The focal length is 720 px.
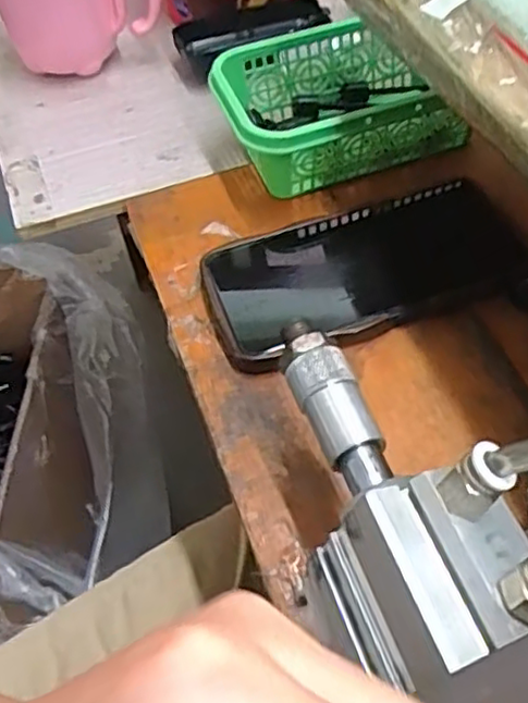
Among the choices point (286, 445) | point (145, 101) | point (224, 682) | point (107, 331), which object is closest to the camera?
point (224, 682)

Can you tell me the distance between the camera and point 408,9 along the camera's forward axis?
28.7 cm

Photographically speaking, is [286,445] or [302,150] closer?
[286,445]

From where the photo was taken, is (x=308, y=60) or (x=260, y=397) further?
(x=308, y=60)

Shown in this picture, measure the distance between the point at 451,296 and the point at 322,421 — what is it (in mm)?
135

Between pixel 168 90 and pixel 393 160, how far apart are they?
0.173 metres

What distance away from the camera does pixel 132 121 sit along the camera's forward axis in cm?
47.2

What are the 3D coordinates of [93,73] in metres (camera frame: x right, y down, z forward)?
(-0.122, -0.199, 0.502)

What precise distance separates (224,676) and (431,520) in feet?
0.353

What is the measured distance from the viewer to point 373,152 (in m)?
0.409

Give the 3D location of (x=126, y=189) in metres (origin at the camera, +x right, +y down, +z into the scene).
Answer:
(-0.084, -0.099, 0.433)

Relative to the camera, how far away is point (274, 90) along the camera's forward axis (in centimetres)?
43.9

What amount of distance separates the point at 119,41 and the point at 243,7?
95mm

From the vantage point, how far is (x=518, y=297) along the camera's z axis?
35.9 centimetres

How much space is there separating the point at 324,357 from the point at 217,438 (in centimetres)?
8.9

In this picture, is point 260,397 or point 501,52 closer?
point 501,52

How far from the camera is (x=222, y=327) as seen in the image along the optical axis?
36.2 cm

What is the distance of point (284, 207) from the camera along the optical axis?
0.411 meters

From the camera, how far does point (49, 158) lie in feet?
1.492

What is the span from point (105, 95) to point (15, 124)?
63 mm

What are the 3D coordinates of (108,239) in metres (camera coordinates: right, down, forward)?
(-0.298, -0.215, 1.368)

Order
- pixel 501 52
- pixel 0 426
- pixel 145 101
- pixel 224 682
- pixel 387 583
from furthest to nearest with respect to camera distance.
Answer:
pixel 0 426, pixel 145 101, pixel 501 52, pixel 387 583, pixel 224 682

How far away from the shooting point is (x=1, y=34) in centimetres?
54.4
